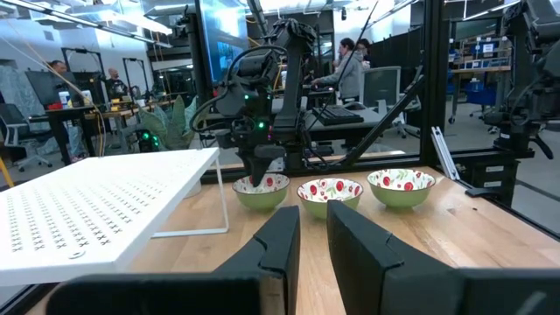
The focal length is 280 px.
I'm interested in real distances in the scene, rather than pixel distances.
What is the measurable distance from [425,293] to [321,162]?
0.752 m

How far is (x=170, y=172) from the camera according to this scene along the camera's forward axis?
1.146 ft

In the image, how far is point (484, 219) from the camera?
0.468 m

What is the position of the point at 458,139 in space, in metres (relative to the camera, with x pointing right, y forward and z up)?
(1.948, 3.119, 0.229)

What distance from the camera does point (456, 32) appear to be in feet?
14.140

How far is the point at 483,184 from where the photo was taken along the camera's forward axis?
80.5 cm

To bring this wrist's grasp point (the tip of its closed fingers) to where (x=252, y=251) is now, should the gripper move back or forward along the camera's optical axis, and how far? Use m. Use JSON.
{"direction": "back", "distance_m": 0.043}

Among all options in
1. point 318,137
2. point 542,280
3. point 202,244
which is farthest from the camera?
point 318,137

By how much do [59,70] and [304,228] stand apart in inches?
178.03

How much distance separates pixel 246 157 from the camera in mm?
587

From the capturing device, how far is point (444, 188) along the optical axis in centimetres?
59.5

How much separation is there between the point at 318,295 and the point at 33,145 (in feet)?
15.698

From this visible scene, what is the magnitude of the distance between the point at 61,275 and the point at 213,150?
0.284 meters

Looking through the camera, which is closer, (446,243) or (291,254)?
(291,254)

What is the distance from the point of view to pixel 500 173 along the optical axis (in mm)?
803

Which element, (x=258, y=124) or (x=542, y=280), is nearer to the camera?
(x=542, y=280)

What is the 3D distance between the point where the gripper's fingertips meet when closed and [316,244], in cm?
34.8

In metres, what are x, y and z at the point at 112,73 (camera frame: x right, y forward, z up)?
(-2.519, 4.161, 1.291)

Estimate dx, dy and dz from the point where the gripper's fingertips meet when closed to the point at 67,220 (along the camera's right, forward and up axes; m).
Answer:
(-0.195, 0.132, -0.032)

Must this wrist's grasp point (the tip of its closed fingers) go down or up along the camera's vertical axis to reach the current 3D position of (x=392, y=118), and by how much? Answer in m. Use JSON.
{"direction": "up", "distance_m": 0.126}

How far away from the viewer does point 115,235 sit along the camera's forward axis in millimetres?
207

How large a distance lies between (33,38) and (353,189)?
16.135 ft

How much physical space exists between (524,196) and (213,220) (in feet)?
7.886

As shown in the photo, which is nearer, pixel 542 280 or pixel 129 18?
pixel 542 280

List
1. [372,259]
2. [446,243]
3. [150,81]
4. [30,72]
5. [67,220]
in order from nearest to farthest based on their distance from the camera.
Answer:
[372,259] → [67,220] → [446,243] → [30,72] → [150,81]

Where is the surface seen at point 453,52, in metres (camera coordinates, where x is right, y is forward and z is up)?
(2.625, 4.301, 1.645)

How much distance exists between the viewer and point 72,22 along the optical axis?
3853mm
